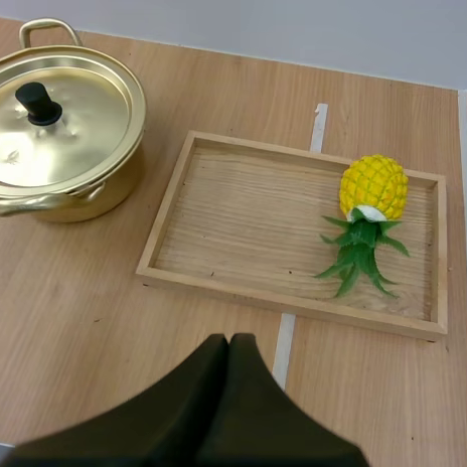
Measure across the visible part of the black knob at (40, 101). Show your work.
Real size ≈ 2.1 cm
Opposite edges: (28, 112), (48, 95)
Apparent size = √((48 − 28)² + (112 − 95)²) = 26 px
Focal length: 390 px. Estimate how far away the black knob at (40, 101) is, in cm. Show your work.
Distance from the camera = focal length × real size / apparent size = 390 × 2.1 / 26 = 31.5 cm
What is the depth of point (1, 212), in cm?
27.3
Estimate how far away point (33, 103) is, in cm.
30.5
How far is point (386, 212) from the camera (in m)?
0.323
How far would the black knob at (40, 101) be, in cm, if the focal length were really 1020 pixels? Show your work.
Distance from the camera = focal length × real size / apparent size = 1020 × 2.1 / 26 = 82.4 cm
